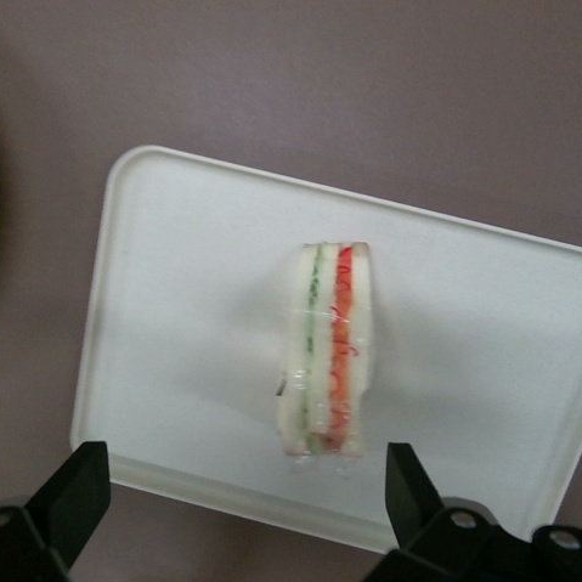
> In the real world, how long is the sandwich? Measure in mm.
Around 143 mm.
> What depth does the camera see the sandwich at? Measure in mm.
Around 281 mm.
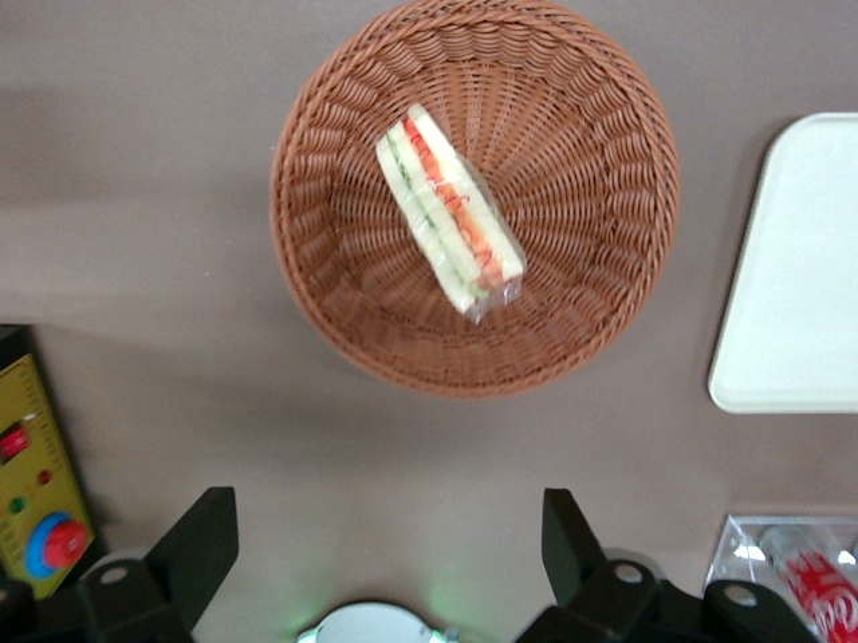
> What depth does the camera see the round reddish-brown wicker basket at? Measure in mm.
Around 421 mm.
